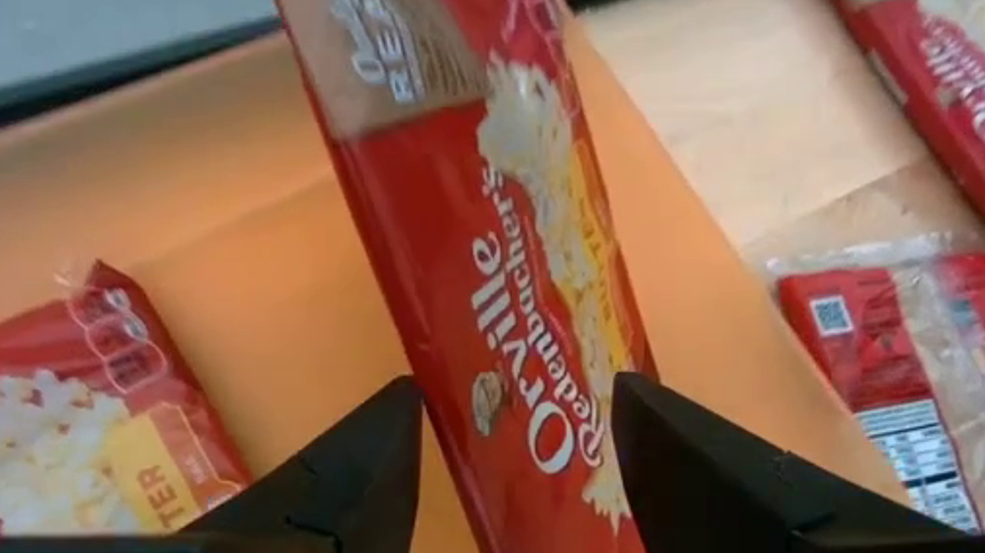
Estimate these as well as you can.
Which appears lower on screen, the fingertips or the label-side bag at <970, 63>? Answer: the fingertips
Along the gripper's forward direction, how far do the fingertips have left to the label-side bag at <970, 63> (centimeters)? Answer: 20.0
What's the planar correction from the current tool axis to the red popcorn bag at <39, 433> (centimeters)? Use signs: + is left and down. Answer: (11.3, 2.9)
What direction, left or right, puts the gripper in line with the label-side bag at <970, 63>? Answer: right
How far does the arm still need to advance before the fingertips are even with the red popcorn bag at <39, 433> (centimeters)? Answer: 3.4
